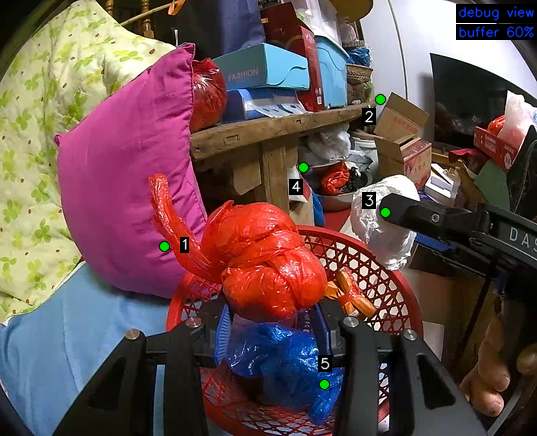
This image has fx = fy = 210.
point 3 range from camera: 11 cm
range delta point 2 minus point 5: 144 cm
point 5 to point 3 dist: 12 cm
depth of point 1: 23 cm
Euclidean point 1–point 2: 226 cm
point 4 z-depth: 107 cm
